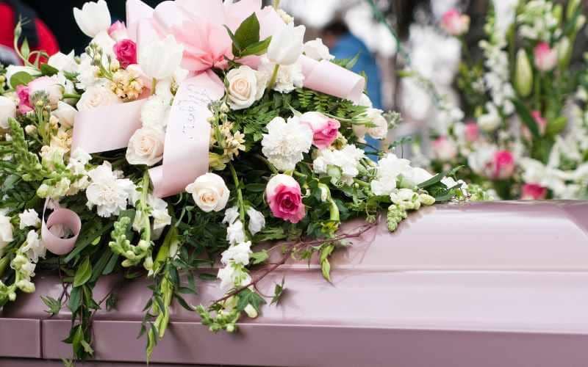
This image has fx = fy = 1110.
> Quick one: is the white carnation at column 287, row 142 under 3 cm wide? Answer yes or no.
No
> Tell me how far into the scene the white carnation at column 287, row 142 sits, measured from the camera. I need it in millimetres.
Roughly 1347 mm from the viewpoint.
